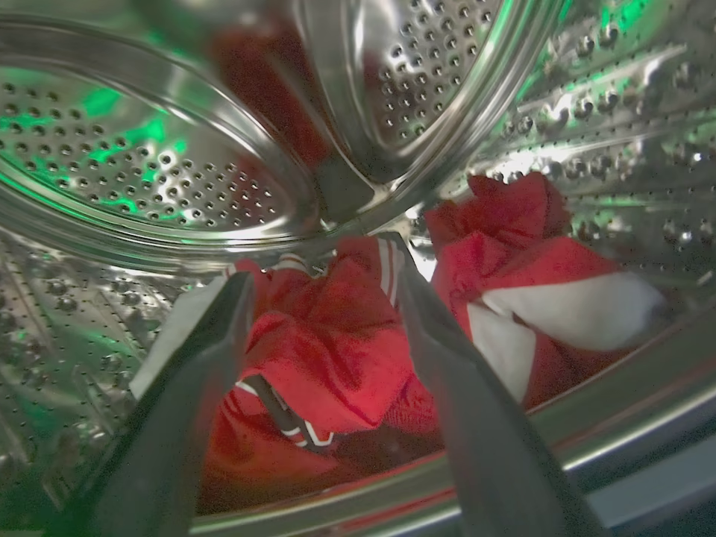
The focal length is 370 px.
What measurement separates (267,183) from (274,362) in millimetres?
236

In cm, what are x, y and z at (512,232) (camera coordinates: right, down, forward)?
(11.9, -2.8, 29.2)

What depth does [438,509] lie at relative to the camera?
0.151 metres

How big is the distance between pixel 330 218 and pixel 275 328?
0.761ft

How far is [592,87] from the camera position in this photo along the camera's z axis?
27.6 centimetres

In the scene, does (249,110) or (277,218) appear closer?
(249,110)

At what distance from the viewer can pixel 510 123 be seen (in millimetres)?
338

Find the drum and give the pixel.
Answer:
(106, 165)

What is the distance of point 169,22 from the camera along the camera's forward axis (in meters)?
0.247

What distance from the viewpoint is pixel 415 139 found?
367mm

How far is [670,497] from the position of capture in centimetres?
11.5

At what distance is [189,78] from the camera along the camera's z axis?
0.931 feet

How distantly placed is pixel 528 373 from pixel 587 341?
0.106 ft

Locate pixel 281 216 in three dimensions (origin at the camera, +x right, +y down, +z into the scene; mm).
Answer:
(-84, -56, 396)

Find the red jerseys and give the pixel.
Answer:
(331,350)

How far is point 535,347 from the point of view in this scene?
0.203 metres

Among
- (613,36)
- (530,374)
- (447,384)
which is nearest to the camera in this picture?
(447,384)

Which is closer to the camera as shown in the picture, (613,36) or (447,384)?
(447,384)

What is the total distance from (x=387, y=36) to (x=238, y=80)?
0.129 m
